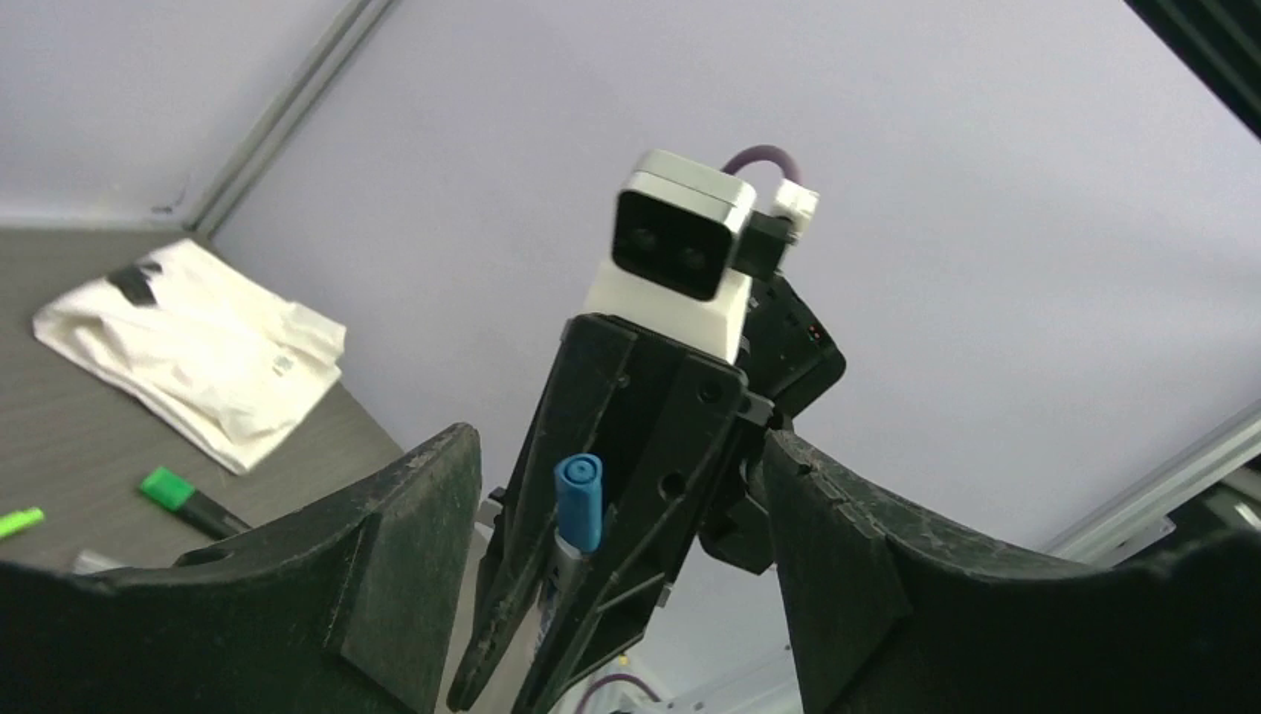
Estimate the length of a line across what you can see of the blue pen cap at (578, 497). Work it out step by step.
True span ≈ 2.7 cm
Opposite edges: (578, 454), (578, 549)
Span in the image = 549 − 454 = 95 px
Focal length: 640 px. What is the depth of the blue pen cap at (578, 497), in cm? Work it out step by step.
Depth = focal length × true span / span in the image = 640 × 2.7 / 95 = 18.2 cm
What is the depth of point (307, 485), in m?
0.662
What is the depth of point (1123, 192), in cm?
66.7
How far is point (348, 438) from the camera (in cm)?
76.1
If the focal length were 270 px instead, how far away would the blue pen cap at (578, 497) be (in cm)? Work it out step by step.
Depth = focal length × true span / span in the image = 270 × 2.7 / 95 = 7.7 cm
